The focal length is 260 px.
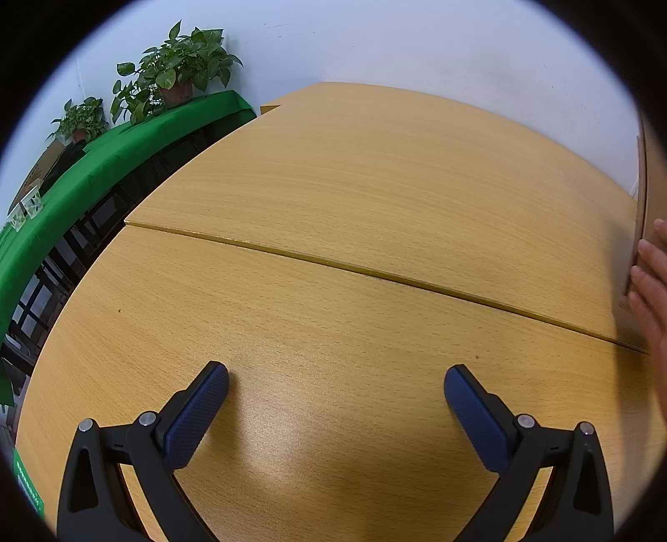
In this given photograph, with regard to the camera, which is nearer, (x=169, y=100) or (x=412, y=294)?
(x=412, y=294)

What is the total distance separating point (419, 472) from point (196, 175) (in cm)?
31.6

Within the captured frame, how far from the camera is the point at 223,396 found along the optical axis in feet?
0.33

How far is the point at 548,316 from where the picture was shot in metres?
0.13

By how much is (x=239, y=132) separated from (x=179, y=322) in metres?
0.32

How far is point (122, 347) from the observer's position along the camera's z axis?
0.384 ft

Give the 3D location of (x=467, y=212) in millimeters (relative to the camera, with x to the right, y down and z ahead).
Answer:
(114, -65, 192)

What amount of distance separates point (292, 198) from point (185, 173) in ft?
0.52

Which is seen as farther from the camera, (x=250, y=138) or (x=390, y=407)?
(x=250, y=138)

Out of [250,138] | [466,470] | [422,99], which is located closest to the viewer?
[466,470]

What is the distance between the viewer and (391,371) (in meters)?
0.12

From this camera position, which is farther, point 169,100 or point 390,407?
point 169,100

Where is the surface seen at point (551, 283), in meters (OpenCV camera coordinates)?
(0.168, -0.004, 0.146)

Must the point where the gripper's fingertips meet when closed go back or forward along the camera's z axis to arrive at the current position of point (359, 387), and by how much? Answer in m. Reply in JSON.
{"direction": "back", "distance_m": 0.020}

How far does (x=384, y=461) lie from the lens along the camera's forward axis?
8.9 centimetres

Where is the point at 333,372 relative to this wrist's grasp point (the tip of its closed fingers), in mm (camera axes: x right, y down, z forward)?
(1, 4, -15)

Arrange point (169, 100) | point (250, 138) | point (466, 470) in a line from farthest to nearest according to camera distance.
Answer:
1. point (169, 100)
2. point (250, 138)
3. point (466, 470)

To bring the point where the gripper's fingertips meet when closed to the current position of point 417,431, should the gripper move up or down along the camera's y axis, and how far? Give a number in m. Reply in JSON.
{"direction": "down", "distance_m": 0.028}

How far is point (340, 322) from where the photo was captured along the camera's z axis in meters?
0.13

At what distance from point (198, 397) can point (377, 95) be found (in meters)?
0.69

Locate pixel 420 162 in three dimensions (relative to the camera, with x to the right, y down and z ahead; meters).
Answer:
(0.094, -0.136, 0.245)

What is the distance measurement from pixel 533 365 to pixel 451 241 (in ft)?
0.33

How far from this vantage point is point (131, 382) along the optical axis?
105mm

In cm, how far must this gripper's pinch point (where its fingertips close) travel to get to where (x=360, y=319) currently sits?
2.4

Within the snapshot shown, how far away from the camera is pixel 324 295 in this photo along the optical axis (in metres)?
0.14

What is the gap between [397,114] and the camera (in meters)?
0.38

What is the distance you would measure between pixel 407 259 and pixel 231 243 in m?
0.12
